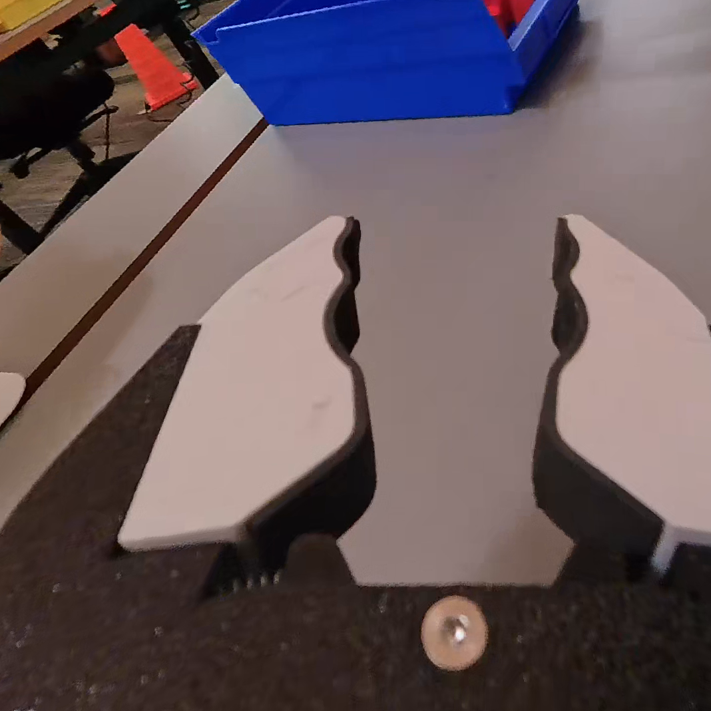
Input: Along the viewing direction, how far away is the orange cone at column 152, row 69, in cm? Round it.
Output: Roughly 313 centimetres from the viewpoint.
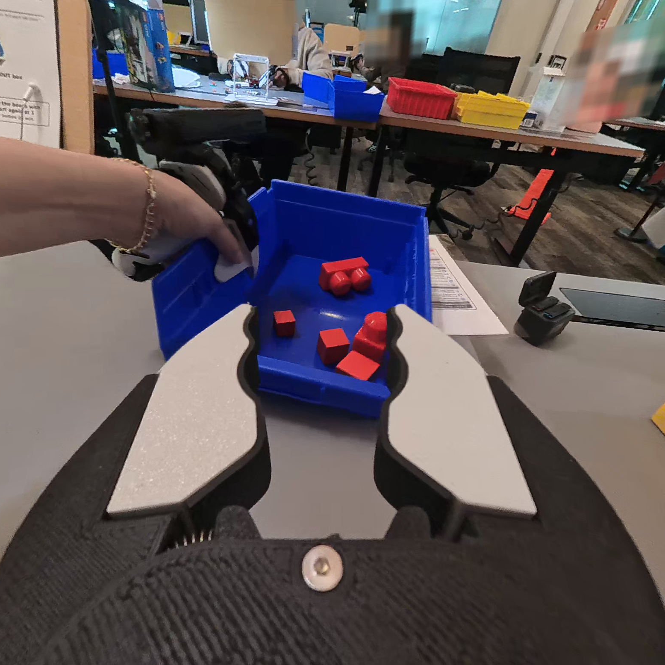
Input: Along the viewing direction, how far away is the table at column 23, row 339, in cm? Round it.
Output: Roughly 33 centimetres from the viewpoint.
